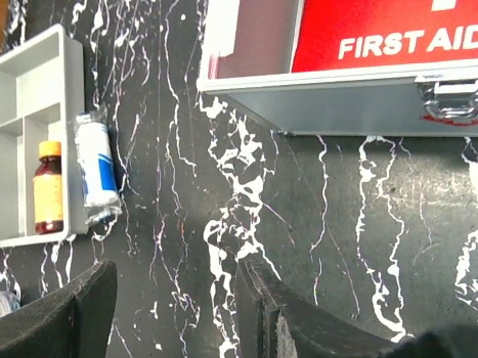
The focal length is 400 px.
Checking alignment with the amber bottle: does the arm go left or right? left
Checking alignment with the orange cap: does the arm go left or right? left
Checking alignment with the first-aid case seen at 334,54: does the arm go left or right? right
